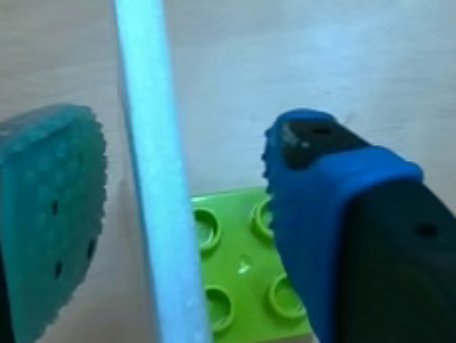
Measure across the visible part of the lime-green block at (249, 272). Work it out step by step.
Physical size ~ 3.3 cm
Endpoints: (233, 191), (263, 342)
Size in pixels = sqrt((263 - 233)**2 + (342 - 191)**2) = 154 px
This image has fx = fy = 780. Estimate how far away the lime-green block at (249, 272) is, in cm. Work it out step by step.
Distance from the camera = focal length * physical size / size in pixels = 780 * 3.3 / 154 = 16.7 cm
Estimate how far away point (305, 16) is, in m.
0.215
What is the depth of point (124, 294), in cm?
18.4
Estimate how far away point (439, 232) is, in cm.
8.7
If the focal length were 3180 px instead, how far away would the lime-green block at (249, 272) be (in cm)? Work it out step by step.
Distance from the camera = focal length * physical size / size in pixels = 3180 * 3.3 / 154 = 68.1 cm
